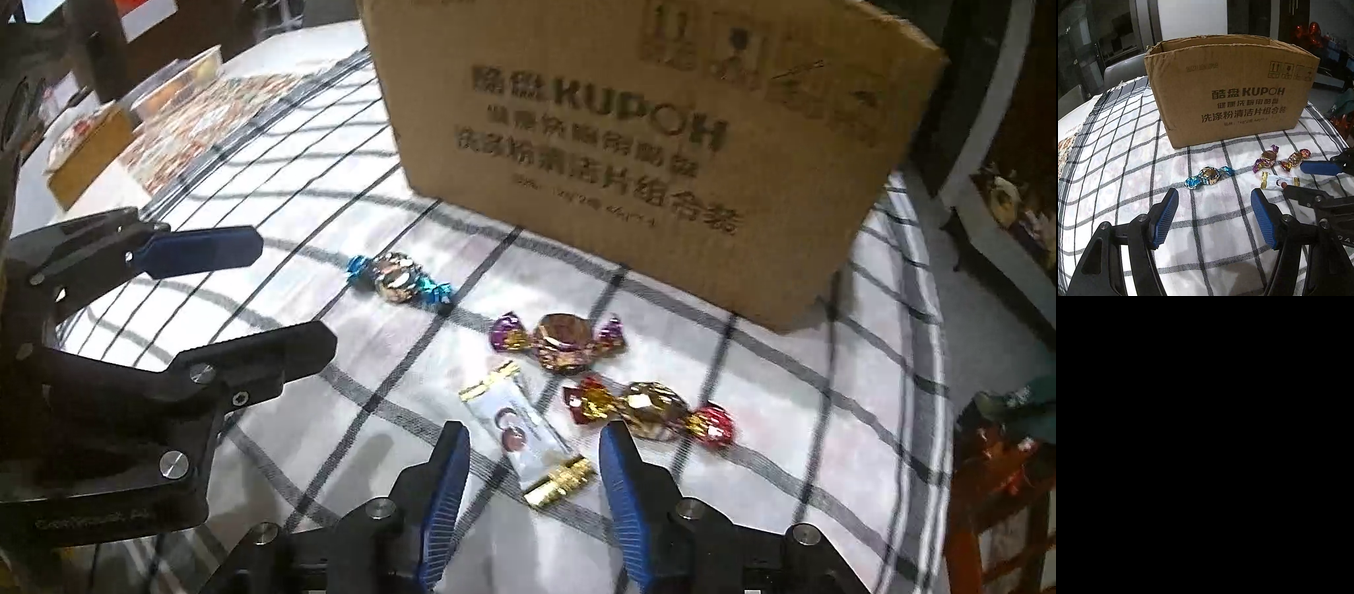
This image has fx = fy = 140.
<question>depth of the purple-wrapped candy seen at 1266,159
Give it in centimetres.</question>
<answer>18.3 cm</answer>
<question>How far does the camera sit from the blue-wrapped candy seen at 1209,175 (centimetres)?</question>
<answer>17.3 cm</answer>
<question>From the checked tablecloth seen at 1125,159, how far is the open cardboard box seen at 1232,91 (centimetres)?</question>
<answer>20.9 cm</answer>
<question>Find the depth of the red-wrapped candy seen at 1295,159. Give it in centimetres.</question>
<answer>17.5 cm</answer>
